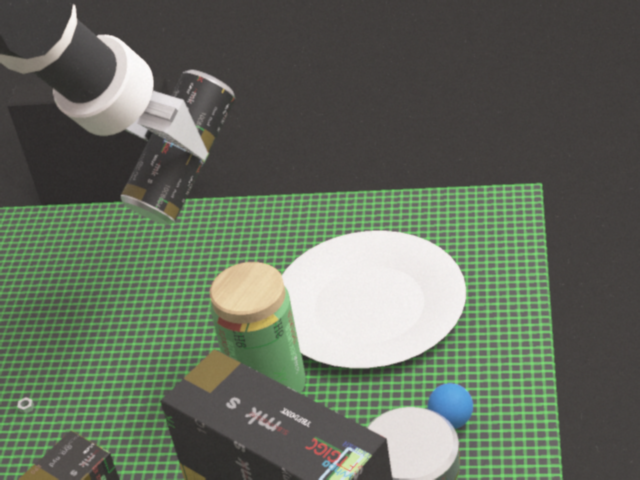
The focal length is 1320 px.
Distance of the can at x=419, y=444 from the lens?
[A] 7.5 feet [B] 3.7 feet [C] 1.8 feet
[B] 3.7 feet

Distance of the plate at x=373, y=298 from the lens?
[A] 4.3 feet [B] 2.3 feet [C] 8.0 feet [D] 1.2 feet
[A] 4.3 feet

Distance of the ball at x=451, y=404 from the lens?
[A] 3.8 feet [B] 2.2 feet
[A] 3.8 feet

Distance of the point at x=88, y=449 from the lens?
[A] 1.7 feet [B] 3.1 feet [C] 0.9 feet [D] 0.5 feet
[B] 3.1 feet

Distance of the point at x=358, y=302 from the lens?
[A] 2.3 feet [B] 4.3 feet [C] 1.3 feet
[B] 4.3 feet

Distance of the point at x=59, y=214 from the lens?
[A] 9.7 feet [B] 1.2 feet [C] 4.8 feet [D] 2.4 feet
[C] 4.8 feet

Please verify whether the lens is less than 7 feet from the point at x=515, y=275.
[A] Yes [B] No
[A] Yes

